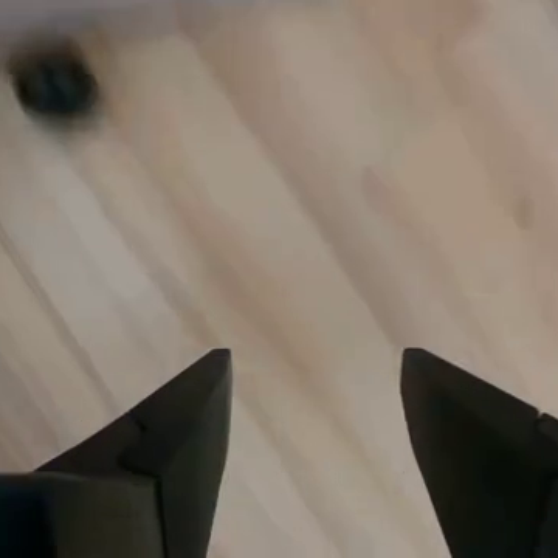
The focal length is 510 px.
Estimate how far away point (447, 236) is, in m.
0.18
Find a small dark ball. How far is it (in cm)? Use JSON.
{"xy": [55, 82], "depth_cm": 15.8}
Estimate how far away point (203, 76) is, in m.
0.18
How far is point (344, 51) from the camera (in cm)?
17.9
